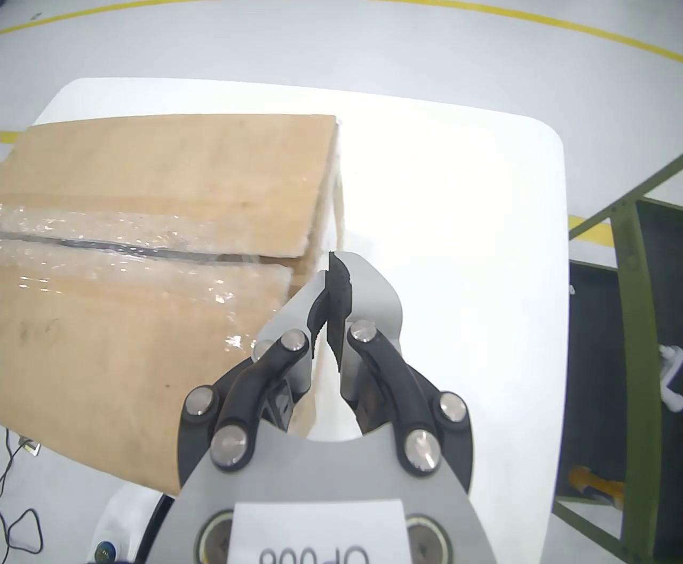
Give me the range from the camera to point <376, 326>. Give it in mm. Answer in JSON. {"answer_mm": 95}
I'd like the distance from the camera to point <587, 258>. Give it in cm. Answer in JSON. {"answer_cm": 87.3}
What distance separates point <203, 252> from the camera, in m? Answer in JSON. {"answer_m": 0.151}
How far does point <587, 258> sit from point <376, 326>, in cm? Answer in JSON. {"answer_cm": 120.9}
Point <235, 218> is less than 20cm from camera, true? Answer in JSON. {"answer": true}
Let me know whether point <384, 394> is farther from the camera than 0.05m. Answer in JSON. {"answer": true}
